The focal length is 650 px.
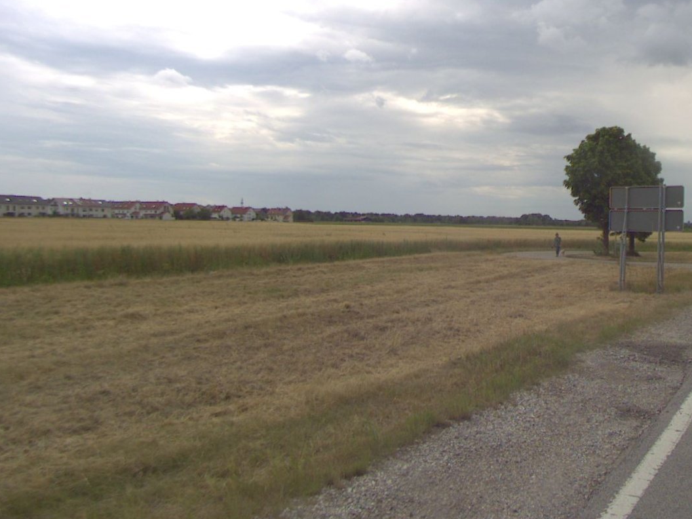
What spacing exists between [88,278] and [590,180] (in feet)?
112

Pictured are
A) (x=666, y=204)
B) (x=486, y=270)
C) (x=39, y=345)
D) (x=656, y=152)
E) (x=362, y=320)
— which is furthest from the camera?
(x=656, y=152)

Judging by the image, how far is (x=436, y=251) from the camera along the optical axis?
35.7 m

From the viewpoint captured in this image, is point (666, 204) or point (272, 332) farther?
point (666, 204)

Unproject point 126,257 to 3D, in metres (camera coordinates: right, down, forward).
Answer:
(-6.35, -0.07, 20.52)

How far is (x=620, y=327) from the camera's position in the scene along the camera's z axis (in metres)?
9.44

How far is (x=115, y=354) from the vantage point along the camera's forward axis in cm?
846

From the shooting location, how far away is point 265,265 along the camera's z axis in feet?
78.8

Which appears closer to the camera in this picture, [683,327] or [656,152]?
[683,327]

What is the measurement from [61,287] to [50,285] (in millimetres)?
504

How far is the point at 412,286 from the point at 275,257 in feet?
34.7

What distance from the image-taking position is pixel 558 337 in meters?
8.71

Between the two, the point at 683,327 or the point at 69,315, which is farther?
the point at 69,315

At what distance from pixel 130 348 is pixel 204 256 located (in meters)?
14.4

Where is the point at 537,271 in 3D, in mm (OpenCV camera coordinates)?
(7156, 444, 23647)

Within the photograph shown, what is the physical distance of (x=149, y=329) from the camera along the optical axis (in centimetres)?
1044

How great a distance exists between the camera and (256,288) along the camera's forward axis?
1606cm

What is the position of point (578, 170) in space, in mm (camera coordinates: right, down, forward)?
(14762, -5452, 39479)

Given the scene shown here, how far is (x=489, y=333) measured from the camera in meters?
9.73

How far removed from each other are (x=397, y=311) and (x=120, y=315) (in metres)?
4.82

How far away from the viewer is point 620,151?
131 ft

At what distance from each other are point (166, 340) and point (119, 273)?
33.0 feet

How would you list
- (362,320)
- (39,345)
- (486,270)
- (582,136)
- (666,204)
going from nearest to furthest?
(39,345)
(362,320)
(666,204)
(486,270)
(582,136)
